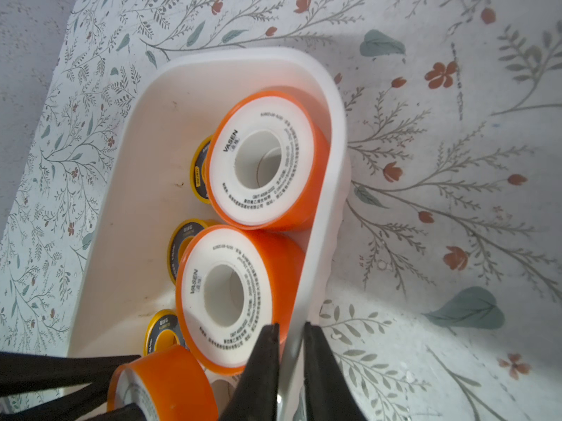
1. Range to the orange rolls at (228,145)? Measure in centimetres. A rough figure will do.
14
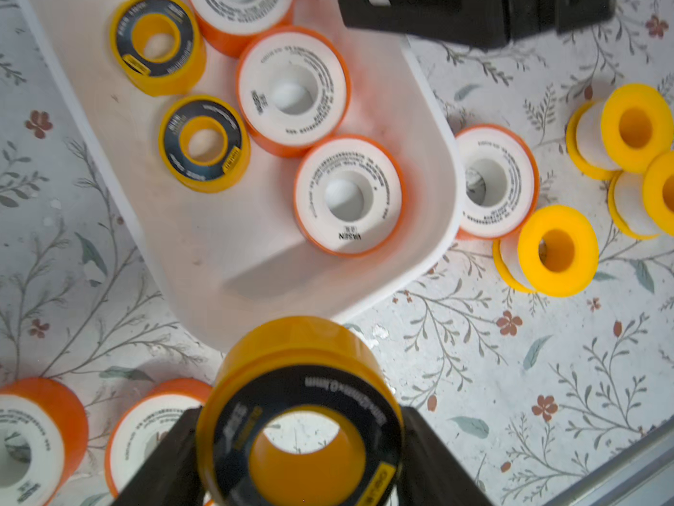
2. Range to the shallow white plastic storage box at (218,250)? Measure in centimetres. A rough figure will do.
21
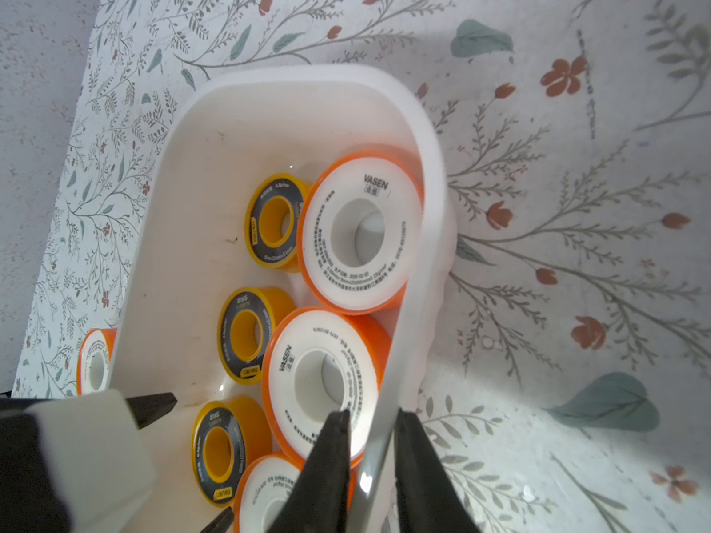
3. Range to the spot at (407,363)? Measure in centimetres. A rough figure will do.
9
